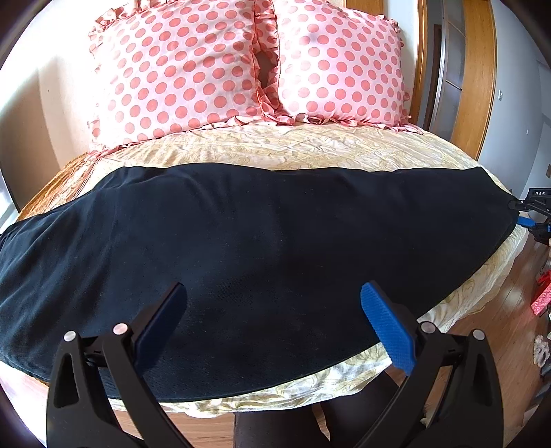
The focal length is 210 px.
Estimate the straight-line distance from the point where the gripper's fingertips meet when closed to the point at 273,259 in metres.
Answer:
0.02

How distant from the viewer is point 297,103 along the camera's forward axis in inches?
17.40

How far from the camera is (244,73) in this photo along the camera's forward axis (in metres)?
0.39

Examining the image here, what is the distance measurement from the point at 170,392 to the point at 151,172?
22.0cm

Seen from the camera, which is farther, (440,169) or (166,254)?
(440,169)

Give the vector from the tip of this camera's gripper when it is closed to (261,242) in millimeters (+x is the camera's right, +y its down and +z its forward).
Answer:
(-10, -21, 31)

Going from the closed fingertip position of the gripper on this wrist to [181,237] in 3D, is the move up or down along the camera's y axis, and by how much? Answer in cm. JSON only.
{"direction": "up", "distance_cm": 2.4}

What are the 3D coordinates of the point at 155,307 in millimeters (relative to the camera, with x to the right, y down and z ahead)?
(-57, 40, 84)

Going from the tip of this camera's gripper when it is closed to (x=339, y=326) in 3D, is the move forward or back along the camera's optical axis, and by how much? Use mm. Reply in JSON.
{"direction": "back", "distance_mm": 23}

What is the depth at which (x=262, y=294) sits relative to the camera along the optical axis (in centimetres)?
12.8

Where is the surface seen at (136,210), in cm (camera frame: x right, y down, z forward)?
(-13.3, -1.3, 17.1)

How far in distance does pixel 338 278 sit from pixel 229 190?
12.9cm

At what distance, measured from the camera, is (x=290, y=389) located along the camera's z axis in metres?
0.10

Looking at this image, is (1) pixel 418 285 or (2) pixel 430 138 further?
(2) pixel 430 138

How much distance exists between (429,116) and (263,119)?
1469 mm

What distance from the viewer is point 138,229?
0.537 ft

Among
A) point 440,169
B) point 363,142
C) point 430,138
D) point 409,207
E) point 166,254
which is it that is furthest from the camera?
point 430,138

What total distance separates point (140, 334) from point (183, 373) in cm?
4.0

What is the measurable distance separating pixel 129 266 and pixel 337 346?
0.524ft

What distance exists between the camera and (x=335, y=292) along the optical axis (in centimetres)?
12.7

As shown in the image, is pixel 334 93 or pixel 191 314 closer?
pixel 191 314

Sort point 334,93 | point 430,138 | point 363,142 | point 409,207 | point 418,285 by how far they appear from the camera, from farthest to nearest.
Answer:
1. point 430,138
2. point 334,93
3. point 363,142
4. point 409,207
5. point 418,285

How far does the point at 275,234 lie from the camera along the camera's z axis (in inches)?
6.61

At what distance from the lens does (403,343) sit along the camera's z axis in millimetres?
61

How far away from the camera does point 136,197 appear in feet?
0.58

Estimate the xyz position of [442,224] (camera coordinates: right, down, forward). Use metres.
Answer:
(0.182, 0.000, 0.177)

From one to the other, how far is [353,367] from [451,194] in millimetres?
275
